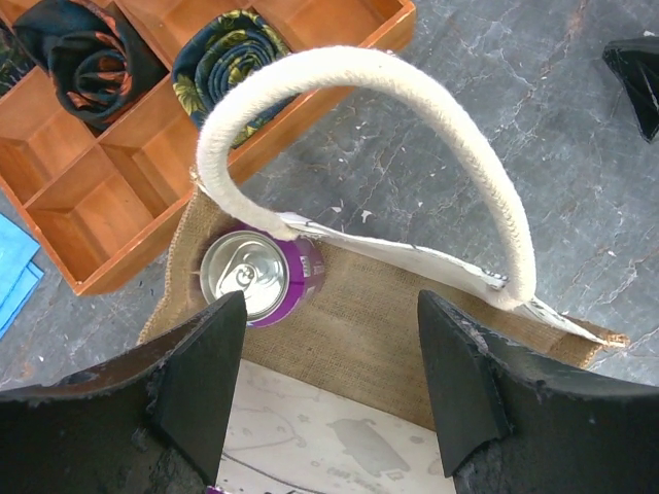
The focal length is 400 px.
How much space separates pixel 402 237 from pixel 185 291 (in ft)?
0.60

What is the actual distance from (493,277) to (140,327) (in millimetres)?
314

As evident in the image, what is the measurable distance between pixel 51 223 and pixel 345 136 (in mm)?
263

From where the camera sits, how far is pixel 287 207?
1.143 ft

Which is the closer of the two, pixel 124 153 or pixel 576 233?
pixel 576 233

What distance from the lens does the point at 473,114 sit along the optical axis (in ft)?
1.09

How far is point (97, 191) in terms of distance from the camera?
0.37 metres

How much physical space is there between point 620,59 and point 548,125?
0.208 feet

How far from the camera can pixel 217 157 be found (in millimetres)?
127

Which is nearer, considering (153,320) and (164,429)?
(164,429)

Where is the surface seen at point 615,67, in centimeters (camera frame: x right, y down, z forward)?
(19.8, -12.6, 28.1)

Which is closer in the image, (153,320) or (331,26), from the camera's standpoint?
(153,320)

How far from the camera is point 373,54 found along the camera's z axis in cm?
9.9

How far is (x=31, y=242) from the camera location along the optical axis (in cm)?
37.6

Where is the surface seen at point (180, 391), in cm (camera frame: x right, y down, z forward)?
(-3.4, 3.1, 8.6)

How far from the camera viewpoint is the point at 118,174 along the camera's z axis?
0.32m

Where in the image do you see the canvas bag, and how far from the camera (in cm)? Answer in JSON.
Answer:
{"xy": [381, 309], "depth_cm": 33.4}

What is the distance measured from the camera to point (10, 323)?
0.38 meters
